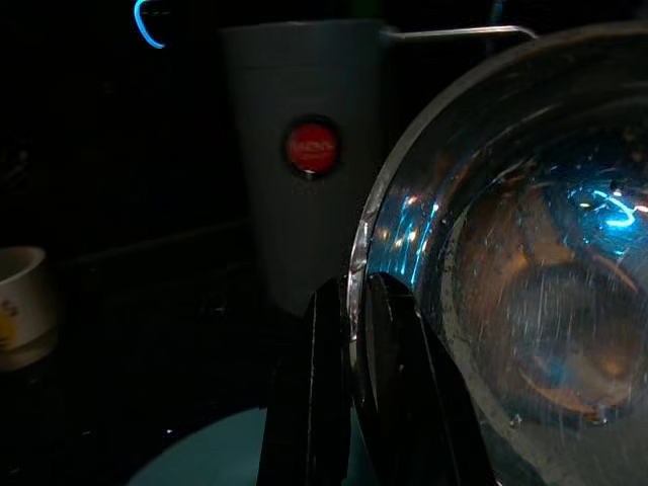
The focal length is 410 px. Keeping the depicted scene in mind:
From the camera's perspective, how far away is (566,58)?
112mm

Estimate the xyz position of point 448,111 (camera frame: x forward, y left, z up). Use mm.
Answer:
(113, -34, 35)

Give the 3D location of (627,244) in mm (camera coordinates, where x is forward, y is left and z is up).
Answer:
(132, -98, -2)

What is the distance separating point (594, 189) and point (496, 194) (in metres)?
0.032

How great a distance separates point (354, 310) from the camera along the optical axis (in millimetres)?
99

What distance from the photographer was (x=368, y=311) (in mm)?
99

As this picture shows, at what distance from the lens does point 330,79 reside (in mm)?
294

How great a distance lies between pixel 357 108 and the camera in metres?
0.311

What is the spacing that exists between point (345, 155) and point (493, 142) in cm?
19.8

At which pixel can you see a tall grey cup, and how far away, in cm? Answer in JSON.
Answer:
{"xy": [305, 152], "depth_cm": 31.3}

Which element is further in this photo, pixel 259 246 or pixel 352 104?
pixel 259 246

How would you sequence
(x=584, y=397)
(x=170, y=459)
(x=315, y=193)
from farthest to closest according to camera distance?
(x=315, y=193)
(x=170, y=459)
(x=584, y=397)

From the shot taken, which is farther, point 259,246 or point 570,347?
point 259,246

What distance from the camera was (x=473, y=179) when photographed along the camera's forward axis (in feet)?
0.441

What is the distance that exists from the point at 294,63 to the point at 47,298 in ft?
0.974

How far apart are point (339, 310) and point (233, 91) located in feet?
0.902

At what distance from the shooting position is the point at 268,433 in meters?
0.065

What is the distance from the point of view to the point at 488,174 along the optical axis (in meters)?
0.136
